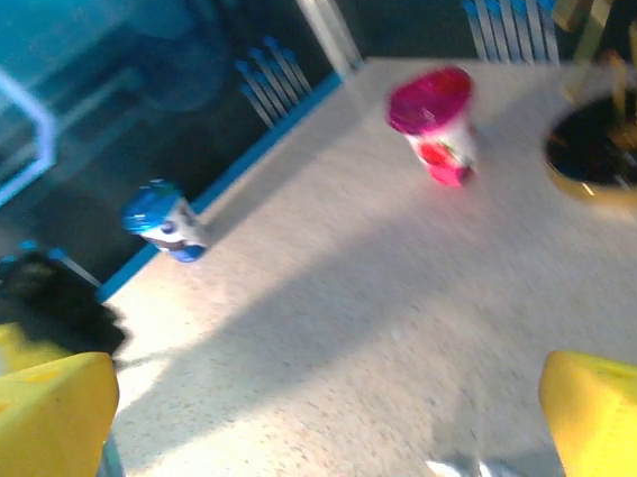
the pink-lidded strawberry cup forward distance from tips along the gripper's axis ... 37.8 cm.
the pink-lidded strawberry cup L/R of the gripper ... Right.
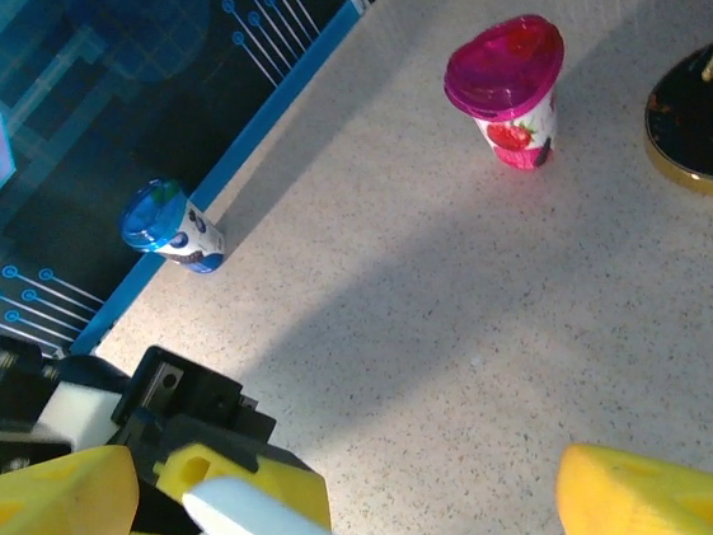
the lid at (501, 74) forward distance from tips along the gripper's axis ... 36.1 cm.
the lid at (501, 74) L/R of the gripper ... Right.
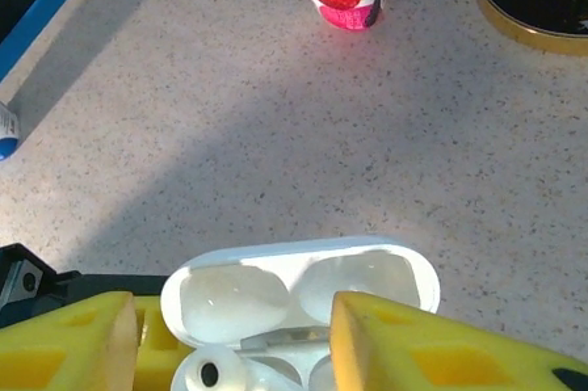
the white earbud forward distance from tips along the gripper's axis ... 0.6 cm.
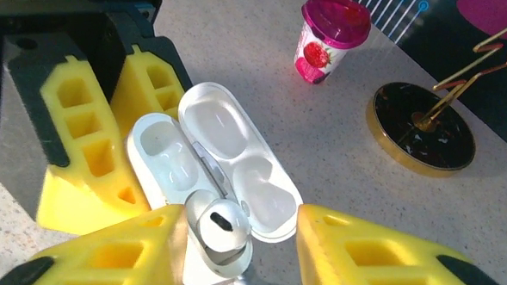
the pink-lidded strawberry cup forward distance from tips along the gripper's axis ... 36.1 cm.
